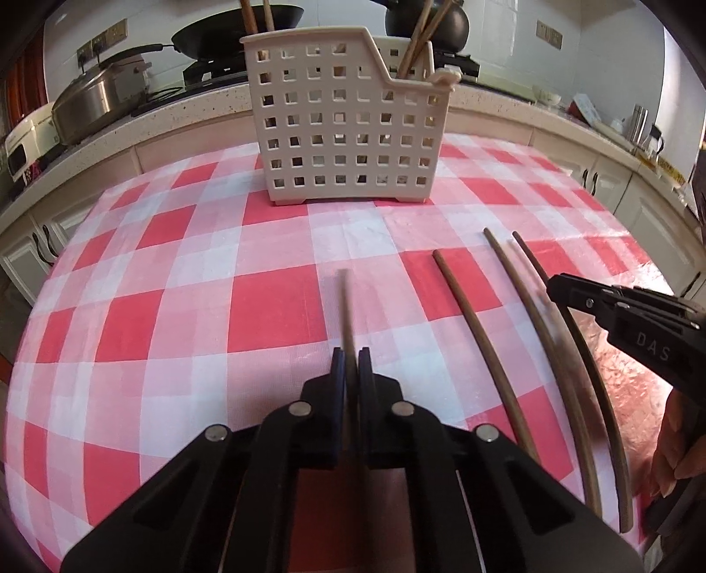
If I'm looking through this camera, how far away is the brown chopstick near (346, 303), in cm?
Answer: 15.7 cm.
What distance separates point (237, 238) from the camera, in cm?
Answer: 19.7 cm.
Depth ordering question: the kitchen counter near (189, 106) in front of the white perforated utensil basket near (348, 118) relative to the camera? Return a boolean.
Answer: False
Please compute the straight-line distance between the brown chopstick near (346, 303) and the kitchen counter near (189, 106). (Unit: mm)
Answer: 359 mm.
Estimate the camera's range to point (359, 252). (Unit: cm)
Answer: 18.5 cm.
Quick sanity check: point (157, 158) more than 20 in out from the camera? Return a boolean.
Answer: False
